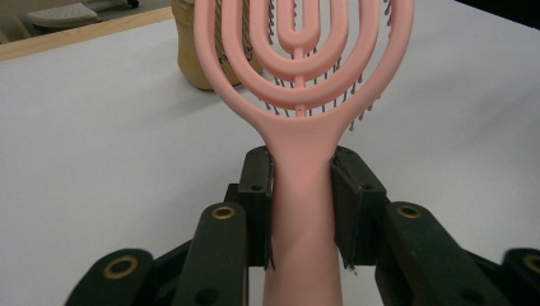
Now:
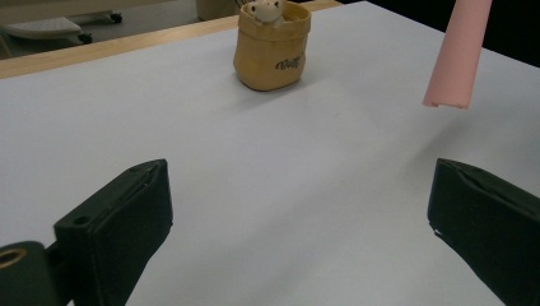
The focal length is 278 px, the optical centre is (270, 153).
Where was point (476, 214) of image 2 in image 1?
on the gripper
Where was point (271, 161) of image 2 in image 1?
[189, 189]
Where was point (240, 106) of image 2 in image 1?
[175, 112]
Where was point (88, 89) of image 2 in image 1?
[7, 92]
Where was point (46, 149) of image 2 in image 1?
out of view
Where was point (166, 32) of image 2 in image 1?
[131, 19]
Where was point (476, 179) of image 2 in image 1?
on the gripper
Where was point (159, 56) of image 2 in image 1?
[105, 49]
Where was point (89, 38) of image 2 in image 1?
hidden
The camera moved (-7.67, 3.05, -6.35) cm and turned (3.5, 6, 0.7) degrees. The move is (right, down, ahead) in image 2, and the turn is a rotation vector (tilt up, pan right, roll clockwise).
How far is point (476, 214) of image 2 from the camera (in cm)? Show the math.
In image 1: it moves with the camera, so can't triangulate
Depth ≈ 7.3 cm
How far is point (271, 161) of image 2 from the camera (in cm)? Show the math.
In image 1: (189, 189)
Lens distortion: small
Without the rotation = (189, 189) rotated by (-3.5, -6, -0.7) degrees = (156, 209)
Disparity in x = 156 − 271 = -115 px
Pixels from centre = 156 − 270 = -114 px
Depth = (focal length × move right − pixels from centre × move ahead) / disparity = (278 × (-7.67) − (-114) × (-6.35)) / (-115) = (-2132.26 − 723.9) / (-115) = -2856.16 / (-115) = 24.8 cm
